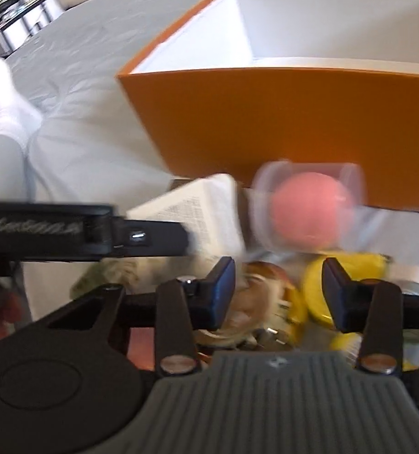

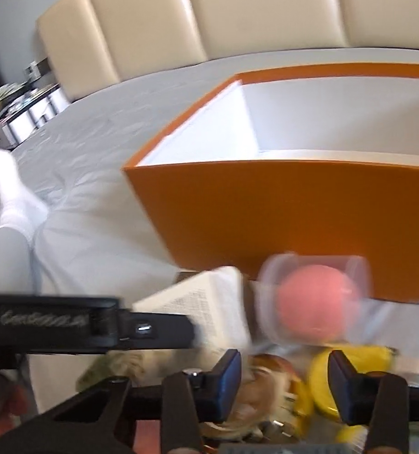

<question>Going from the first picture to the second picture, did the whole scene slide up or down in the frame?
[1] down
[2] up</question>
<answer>[1]</answer>
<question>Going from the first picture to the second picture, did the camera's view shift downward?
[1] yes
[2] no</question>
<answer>[2]</answer>
